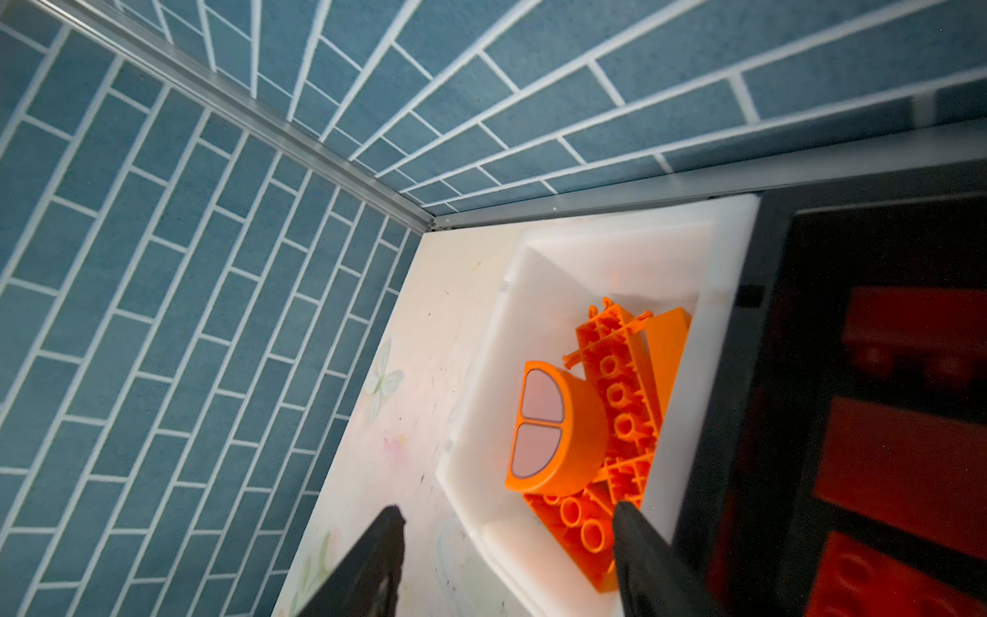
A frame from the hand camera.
Could the gripper sweep through the whole left half of the photo and hit the part of the black bin located at (769, 330)?
Answer:
no
If this photo were placed immediately to the left of another photo, would the black bin located at (769, 330) be closer to the join than to this photo's outer edge?
Answer:
yes
